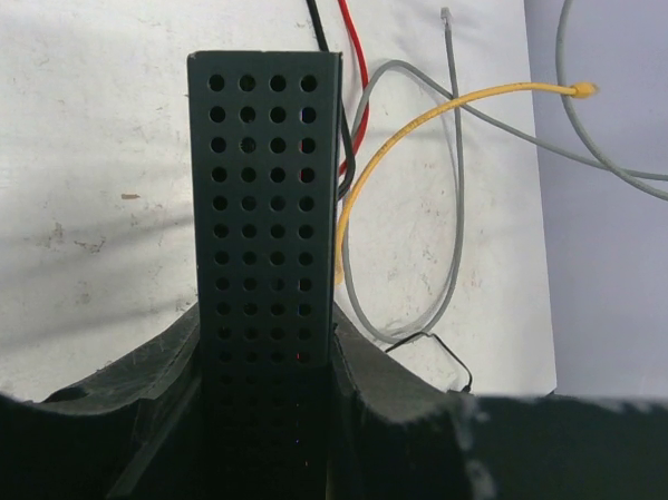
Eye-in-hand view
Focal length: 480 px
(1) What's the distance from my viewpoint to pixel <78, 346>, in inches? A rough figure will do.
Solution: 11 in.
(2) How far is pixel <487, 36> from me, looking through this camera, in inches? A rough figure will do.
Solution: 28 in.
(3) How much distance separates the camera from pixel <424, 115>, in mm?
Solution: 533 mm.
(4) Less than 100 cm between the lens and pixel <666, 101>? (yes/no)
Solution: Yes.
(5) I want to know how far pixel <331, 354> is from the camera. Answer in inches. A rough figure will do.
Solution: 4 in.
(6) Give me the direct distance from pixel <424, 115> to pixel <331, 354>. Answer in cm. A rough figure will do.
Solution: 47 cm.
